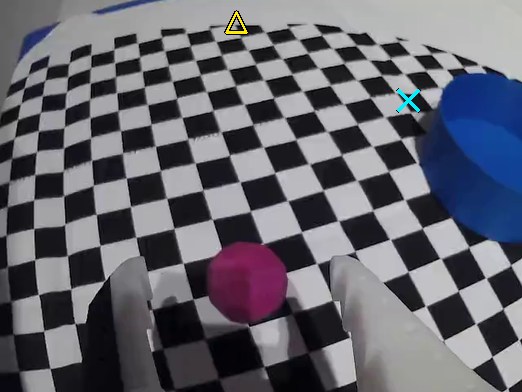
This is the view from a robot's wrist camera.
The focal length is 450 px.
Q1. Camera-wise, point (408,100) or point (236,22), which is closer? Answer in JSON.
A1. {"result": "point (408,100)"}

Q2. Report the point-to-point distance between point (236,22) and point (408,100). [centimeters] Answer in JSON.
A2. {"result_cm": 15.7}

